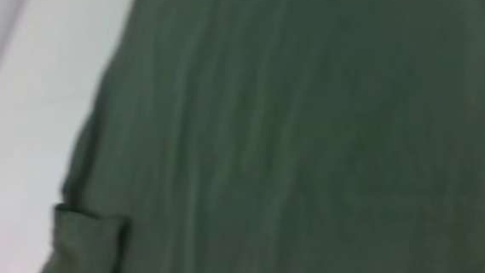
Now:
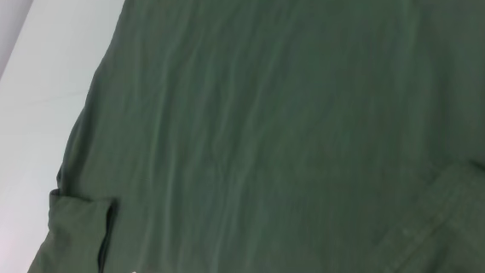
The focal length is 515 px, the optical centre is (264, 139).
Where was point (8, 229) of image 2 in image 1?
[4, 245]
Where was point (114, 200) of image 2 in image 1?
[126, 220]
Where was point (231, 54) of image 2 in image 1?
[259, 57]
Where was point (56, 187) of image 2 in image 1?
[60, 200]
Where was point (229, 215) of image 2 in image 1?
[264, 243]
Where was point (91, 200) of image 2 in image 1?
[99, 217]
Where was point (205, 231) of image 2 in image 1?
[236, 261]
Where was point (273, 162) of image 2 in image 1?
[315, 183]
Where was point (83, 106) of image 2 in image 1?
[87, 110]
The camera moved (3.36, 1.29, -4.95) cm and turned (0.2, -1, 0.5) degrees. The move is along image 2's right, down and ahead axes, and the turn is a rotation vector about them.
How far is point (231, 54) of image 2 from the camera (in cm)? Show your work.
Match in image 1: (259, 57)
Lens distortion: small
Corrected for the turn = (259, 57) rotated by (-0.2, 1, -0.5) degrees = (267, 59)
Shift in x = 267 - 231 = 36 px
Pixels from centre = 267 - 264 = 3 px
Depth = (focal length · move right - pixels from centre · move ahead) / shift = (515 · 3.36 - 3 · (-4.95)) / 36 = (1730.4 - (-14.85)) / 36 = 1745.25 / 36 = 48.5 cm
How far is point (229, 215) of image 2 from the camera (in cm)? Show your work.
Match in image 1: (264, 243)
Lens distortion: small
Corrected for the turn = (264, 243) rotated by (-0.2, 1, -0.5) degrees = (274, 245)
Shift in x = 274 - 229 = 45 px
Pixels from centre = 274 - 264 = 10 px
Depth = (focal length · move right - pixels from centre · move ahead) / shift = (515 · 3.36 - 10 · (-4.95)) / 45 = (1730.4 - (-49.5)) / 45 = 1779.9 / 45 = 39.6 cm
